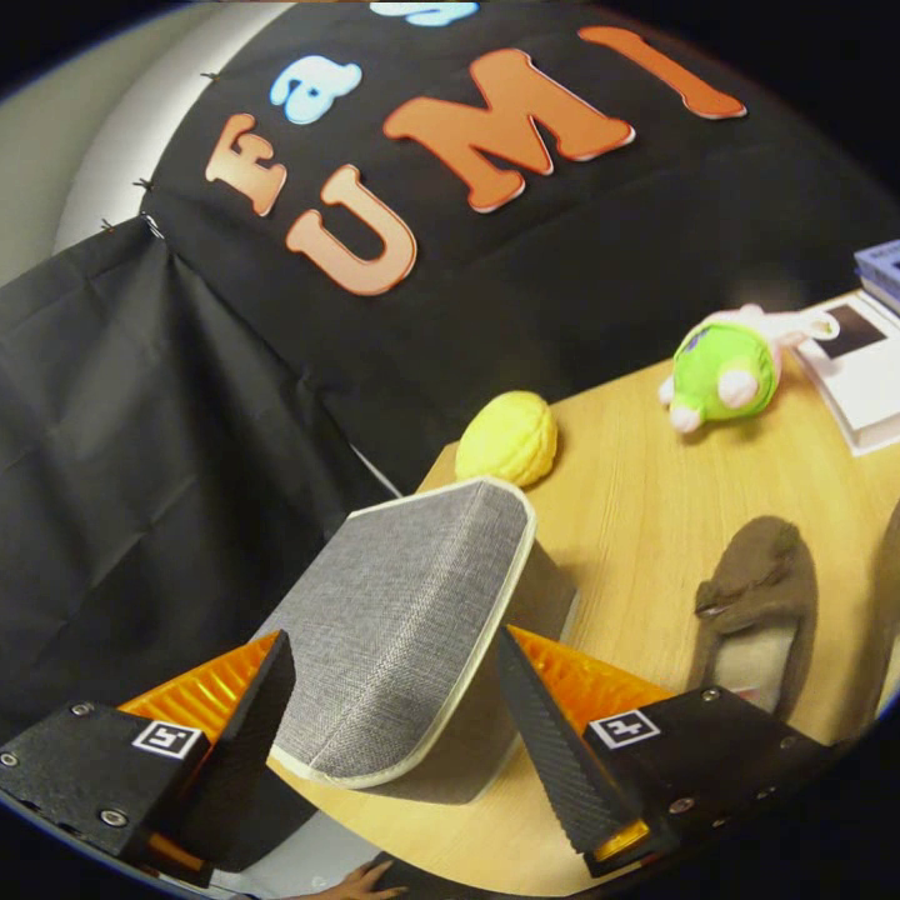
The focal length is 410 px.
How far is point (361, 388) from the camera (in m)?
1.094
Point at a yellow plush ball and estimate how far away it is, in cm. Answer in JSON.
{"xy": [510, 435], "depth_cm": 52.8}
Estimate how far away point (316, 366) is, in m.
1.122
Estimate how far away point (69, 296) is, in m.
0.889
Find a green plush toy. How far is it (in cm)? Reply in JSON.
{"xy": [721, 385], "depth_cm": 28.8}
